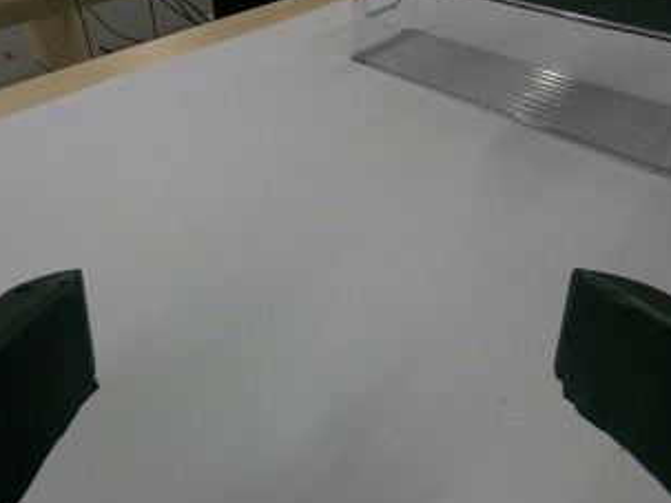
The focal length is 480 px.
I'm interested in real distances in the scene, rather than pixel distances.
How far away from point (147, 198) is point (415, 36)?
0.298 metres

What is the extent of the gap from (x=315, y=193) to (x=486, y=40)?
0.268 meters

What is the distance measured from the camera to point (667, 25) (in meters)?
0.303

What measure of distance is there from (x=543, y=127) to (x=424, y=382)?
0.233 metres

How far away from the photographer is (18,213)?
0.245 meters

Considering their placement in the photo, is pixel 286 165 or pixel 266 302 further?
pixel 286 165

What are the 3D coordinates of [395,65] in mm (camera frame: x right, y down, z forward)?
(49, -155, 406)

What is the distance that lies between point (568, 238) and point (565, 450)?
124 mm

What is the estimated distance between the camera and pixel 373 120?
13.65 inches

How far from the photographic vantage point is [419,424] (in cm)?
18.4

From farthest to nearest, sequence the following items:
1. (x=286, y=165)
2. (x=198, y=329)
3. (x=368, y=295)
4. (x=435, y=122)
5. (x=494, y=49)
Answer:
(x=494, y=49), (x=435, y=122), (x=286, y=165), (x=368, y=295), (x=198, y=329)

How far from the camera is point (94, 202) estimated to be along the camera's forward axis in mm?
257

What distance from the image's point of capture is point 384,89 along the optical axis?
0.382 meters

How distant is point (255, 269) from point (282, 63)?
24.2 centimetres

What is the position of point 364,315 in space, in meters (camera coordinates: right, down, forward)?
(0.012, 0.029, 0.219)

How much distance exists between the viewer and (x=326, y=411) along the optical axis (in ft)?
0.601

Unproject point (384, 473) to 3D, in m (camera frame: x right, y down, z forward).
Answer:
(0.016, 0.077, 0.169)

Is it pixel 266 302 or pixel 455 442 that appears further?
pixel 266 302

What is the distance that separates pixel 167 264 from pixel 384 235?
113 mm

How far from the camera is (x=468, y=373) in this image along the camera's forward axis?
0.665ft

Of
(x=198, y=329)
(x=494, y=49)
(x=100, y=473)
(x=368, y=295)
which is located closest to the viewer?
(x=100, y=473)

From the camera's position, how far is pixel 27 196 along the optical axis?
10.06 inches

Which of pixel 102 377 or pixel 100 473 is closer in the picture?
pixel 100 473
